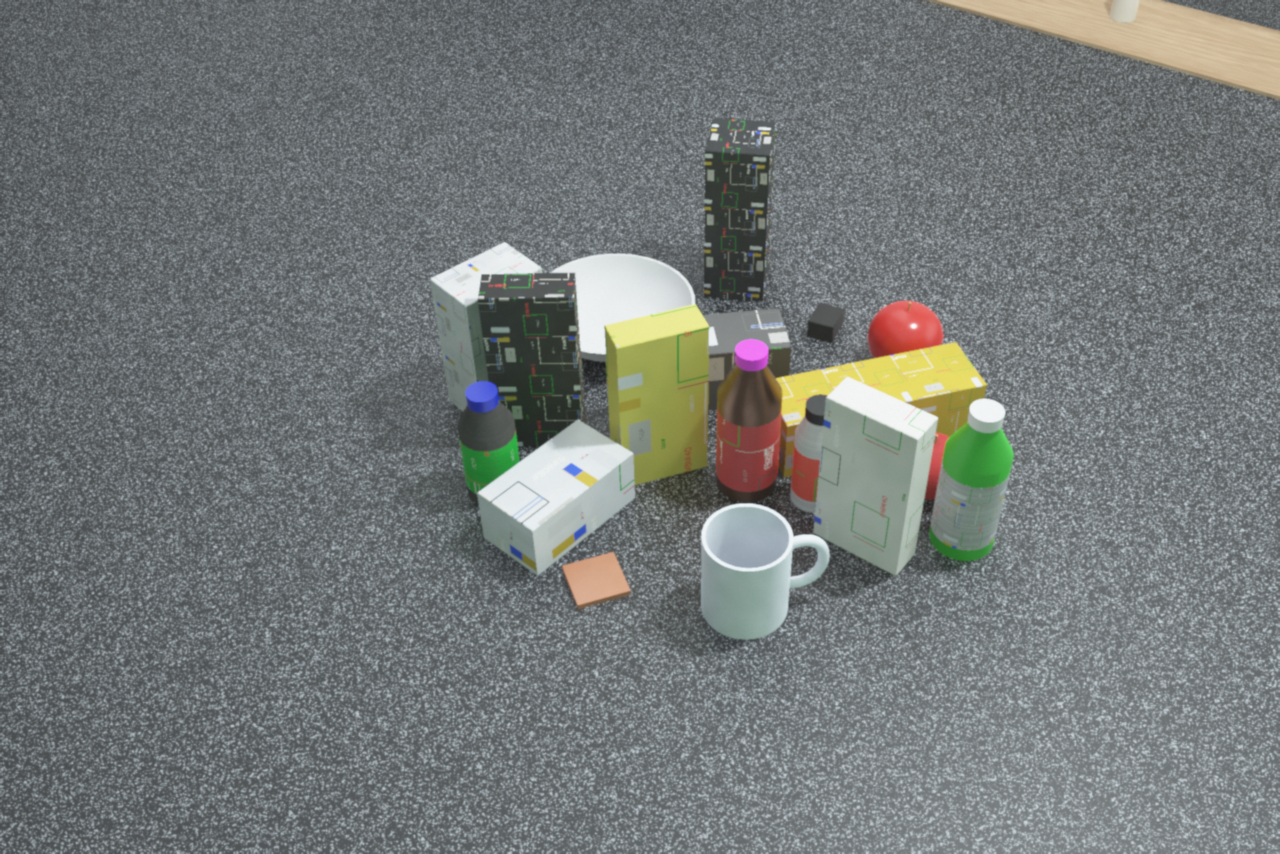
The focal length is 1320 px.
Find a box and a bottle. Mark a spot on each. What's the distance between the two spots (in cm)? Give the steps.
Box: at (873, 474), depth: about 117.2 cm
Bottle: at (486, 438), depth: about 124.8 cm
Offset in the image plane: about 35.3 cm
Depth offset = 124.8 - 117.2 = 7.6 cm
Straight-line distance = sqrt(offset in the image plane^2 + depth offset^2) = sqrt(35.3^2 + 7.6^2) = 36.1 cm
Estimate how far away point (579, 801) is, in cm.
106.4
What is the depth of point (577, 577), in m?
1.23
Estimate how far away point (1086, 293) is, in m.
1.54
